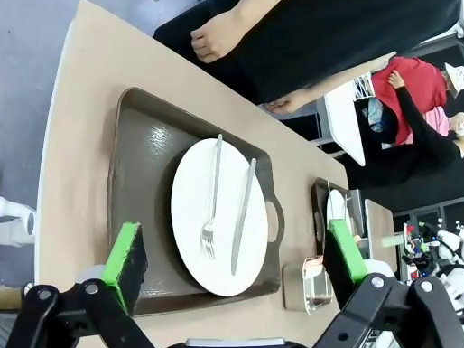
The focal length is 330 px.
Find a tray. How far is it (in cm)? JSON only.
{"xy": [155, 133], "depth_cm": 46.7}
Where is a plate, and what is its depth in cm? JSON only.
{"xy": [191, 196], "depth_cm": 47.0}
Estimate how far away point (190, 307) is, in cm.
40.2
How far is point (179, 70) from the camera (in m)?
0.56
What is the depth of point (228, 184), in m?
0.55
